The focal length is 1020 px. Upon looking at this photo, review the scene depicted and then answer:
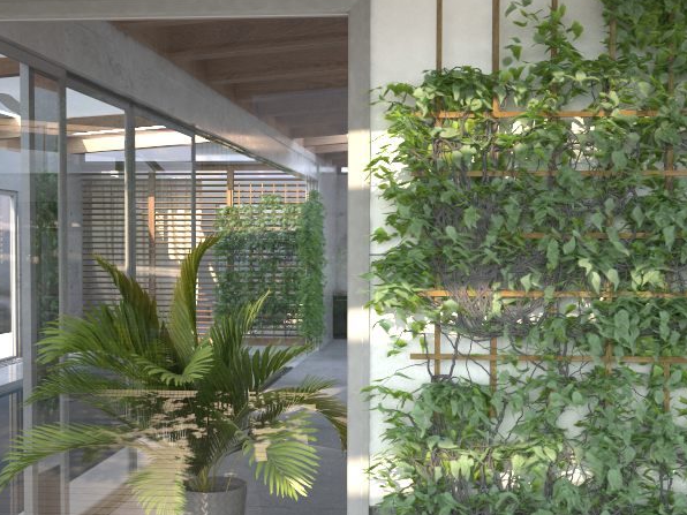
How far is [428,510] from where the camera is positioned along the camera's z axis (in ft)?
12.0

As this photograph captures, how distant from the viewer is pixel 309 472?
3.84 m

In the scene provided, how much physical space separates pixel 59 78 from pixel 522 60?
1740 mm

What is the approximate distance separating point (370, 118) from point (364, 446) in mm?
1214

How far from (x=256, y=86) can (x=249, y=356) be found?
101cm

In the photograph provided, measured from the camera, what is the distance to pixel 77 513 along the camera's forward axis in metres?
3.93

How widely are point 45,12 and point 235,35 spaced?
2.37ft

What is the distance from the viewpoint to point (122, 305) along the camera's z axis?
390 cm

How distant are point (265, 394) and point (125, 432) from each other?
22.3 inches

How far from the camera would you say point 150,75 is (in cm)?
388

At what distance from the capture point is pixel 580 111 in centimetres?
355

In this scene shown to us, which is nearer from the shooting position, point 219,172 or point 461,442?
point 461,442

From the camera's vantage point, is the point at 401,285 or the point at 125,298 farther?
the point at 125,298

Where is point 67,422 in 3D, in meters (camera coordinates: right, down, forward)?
(-1.06, 0.63, 3.94)

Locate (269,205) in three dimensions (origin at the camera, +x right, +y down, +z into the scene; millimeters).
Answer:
(-278, -194, 3839)

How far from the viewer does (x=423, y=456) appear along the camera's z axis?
12.0 ft

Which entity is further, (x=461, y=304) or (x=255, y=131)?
(x=255, y=131)

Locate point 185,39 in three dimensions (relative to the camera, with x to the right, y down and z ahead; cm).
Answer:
(-59, -82, 386)

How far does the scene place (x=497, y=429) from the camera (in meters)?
3.60

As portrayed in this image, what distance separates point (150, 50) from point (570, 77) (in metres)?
1.56

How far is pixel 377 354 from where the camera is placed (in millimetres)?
3784
